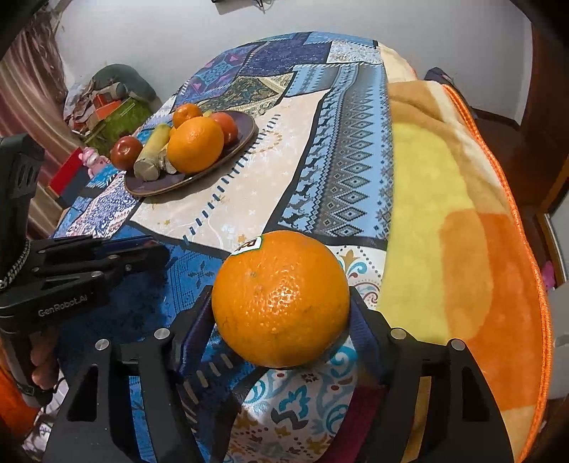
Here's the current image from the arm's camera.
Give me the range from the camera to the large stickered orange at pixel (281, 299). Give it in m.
Relative to the camera, the large stickered orange at pixel (281, 299) sits at a depth of 0.078 m.
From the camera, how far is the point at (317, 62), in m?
In this image, the depth of the point at (317, 62) is roughly 0.352 m.
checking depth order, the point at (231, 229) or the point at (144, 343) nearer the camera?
From the camera's viewpoint, the closer of the point at (231, 229) and the point at (144, 343) is the point at (144, 343).
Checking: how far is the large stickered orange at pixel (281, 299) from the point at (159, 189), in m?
Measured point to point, the large stickered orange at pixel (281, 299) and the point at (159, 189) are 0.203 m apart.
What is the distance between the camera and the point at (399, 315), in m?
The depth at the point at (399, 315) is 0.101 m.
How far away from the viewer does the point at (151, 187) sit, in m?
The distance from the camera to the point at (151, 187) is 0.226 m.
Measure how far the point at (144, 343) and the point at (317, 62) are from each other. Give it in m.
The real-world distance between the point at (144, 343) and the point at (317, 62) is approximately 0.515 m.
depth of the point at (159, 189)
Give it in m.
The point at (159, 189) lies at roughly 0.214 m from the camera.
